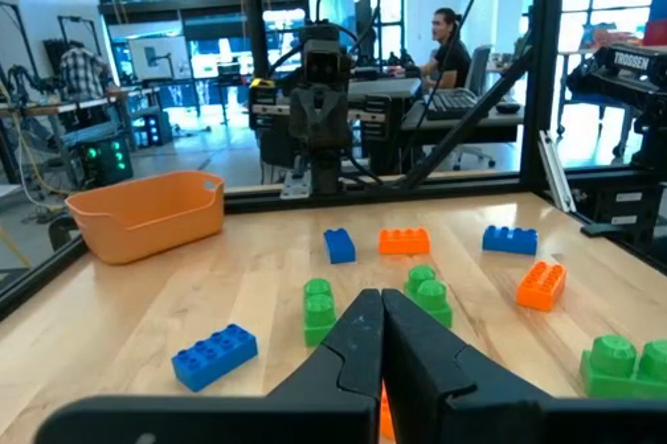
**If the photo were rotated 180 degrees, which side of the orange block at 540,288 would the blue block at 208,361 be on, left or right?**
Right.

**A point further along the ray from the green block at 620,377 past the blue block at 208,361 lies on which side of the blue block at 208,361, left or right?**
Left.

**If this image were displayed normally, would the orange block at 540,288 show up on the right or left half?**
Right.

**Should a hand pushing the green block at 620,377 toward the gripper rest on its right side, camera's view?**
Yes.

